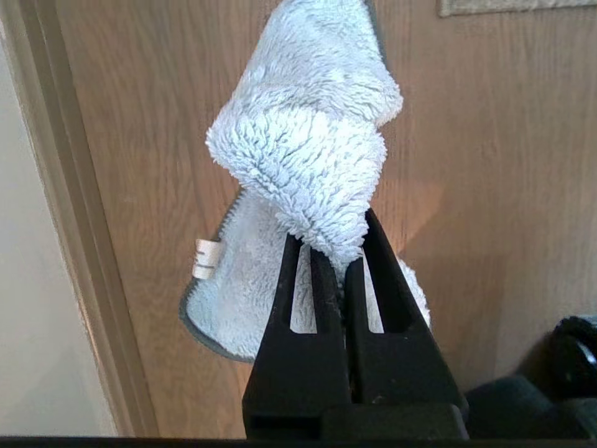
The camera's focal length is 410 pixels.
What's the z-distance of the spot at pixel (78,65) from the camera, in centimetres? 44.3cm.
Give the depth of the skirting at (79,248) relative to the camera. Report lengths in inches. 17.7in from the camera.
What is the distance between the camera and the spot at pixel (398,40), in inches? Close to 17.1in.
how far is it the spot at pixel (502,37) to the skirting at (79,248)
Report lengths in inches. Estimated: 20.1in.
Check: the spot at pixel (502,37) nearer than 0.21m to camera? no
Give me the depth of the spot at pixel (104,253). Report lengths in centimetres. Estimated at 49.3cm.
